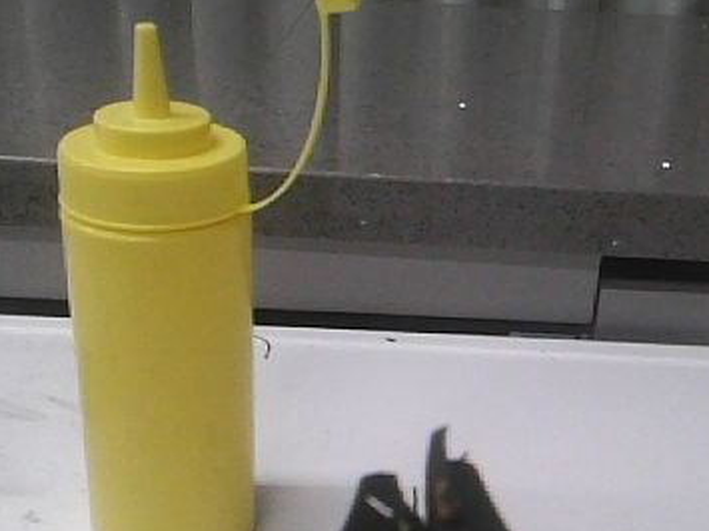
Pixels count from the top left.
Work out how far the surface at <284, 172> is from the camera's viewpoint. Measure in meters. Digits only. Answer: 0.528
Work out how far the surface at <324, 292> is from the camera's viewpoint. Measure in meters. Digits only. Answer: 0.569
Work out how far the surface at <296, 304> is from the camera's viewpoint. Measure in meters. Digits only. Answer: 0.573
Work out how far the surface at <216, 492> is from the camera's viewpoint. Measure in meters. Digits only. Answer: 0.363
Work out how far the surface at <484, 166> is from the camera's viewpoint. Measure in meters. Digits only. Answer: 0.550
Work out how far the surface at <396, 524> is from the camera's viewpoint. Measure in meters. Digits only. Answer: 0.097
